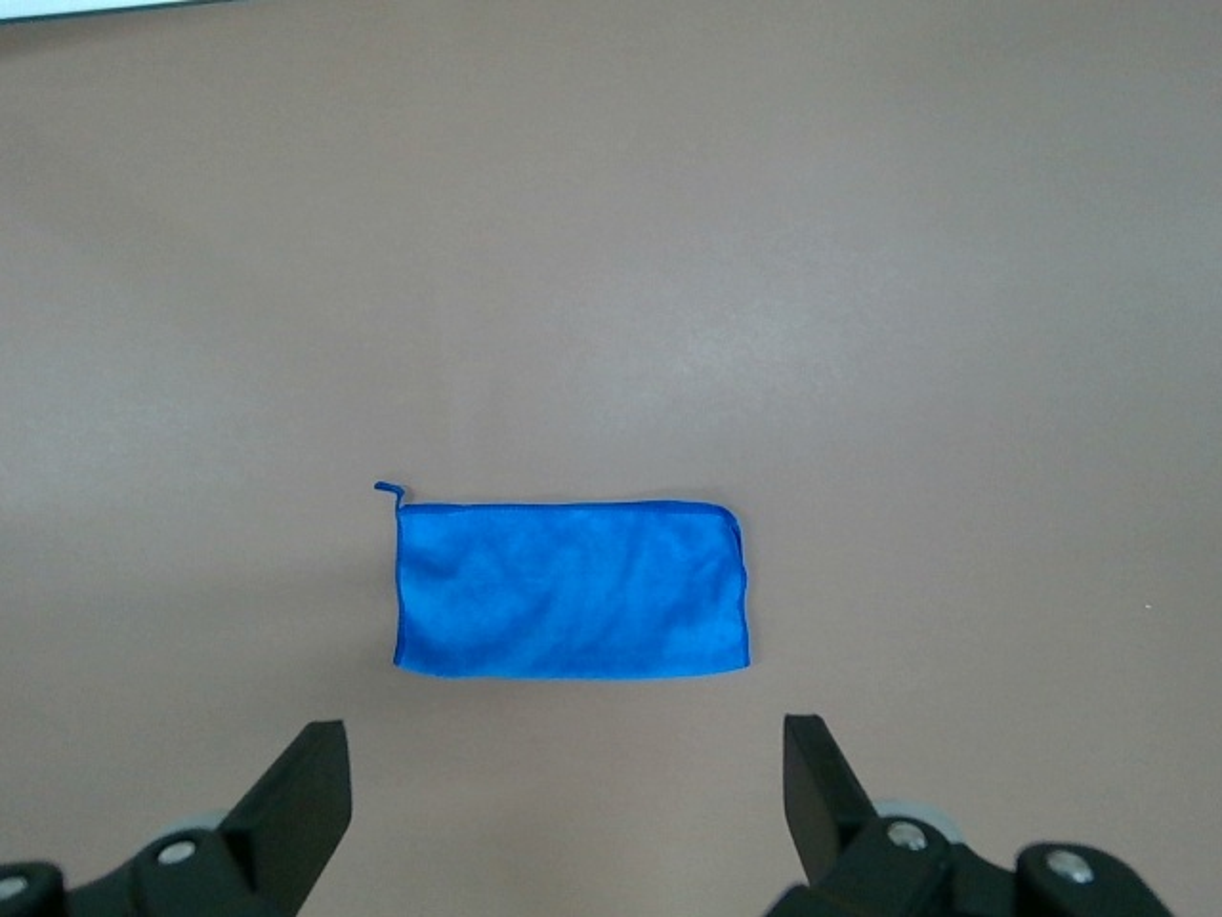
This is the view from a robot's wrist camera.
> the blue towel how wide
Somewhere near 146 mm.
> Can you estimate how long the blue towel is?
Looks like 291 mm.
